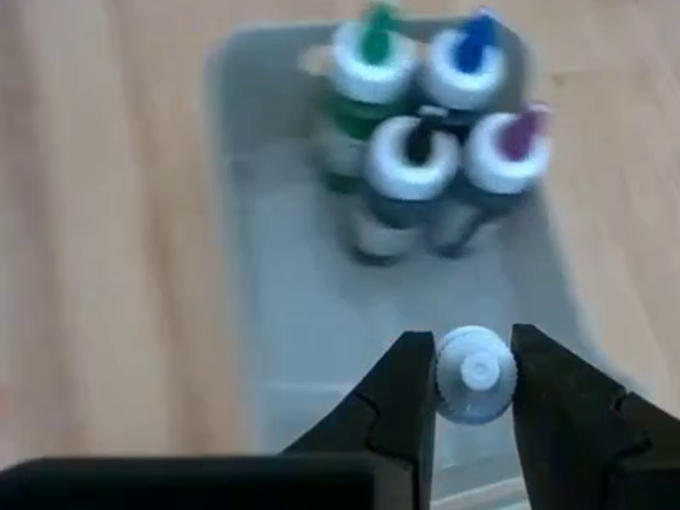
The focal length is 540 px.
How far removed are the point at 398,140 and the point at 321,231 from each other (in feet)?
0.296

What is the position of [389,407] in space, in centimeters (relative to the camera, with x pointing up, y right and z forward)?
(-2.0, 0.7, 7.0)

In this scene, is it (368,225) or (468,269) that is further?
(468,269)

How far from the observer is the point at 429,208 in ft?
0.738

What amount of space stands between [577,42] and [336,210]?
0.649ft

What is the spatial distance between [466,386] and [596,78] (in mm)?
304

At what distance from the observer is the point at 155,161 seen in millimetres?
284

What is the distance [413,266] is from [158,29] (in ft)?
0.617

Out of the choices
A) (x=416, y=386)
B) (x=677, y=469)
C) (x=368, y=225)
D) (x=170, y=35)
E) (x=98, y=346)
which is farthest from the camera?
(x=170, y=35)

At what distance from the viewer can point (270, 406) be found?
25.1 cm

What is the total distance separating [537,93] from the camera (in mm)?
315

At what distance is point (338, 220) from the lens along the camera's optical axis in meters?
0.279

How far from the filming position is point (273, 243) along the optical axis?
27.4 cm

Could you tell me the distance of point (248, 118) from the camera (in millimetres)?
251

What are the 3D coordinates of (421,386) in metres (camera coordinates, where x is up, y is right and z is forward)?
(-0.019, 0.012, 0.077)

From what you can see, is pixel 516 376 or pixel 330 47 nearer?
pixel 516 376

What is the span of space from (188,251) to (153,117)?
75mm

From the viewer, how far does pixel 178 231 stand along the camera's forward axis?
274 millimetres

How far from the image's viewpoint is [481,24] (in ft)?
0.627

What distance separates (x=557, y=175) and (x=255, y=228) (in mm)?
172

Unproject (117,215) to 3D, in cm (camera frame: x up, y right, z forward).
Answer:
(1.9, -10.5, 27.5)

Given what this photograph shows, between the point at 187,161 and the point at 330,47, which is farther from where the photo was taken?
the point at 187,161

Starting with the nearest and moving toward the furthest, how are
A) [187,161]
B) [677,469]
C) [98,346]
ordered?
[677,469] < [98,346] < [187,161]
